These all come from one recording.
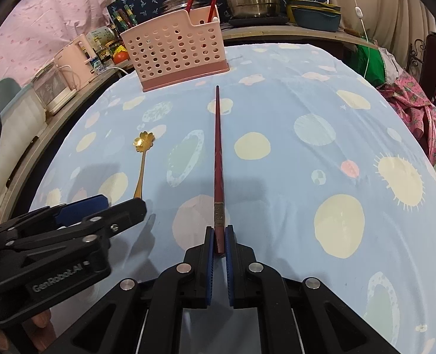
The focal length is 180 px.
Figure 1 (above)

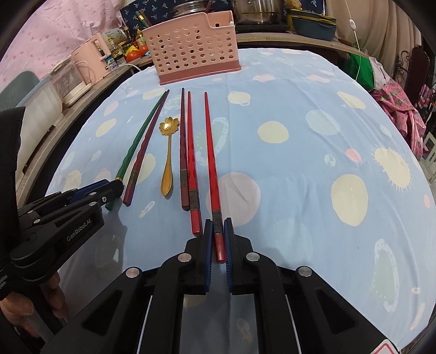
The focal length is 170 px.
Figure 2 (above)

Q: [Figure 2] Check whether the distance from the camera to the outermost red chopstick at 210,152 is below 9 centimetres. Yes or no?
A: No.
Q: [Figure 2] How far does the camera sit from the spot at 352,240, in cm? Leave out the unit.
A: 9.6
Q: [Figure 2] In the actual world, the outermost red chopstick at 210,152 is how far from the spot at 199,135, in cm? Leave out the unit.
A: 3.4
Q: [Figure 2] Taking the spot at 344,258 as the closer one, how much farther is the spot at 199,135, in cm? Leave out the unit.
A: 9.7
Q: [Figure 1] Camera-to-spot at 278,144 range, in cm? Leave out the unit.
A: 16.5
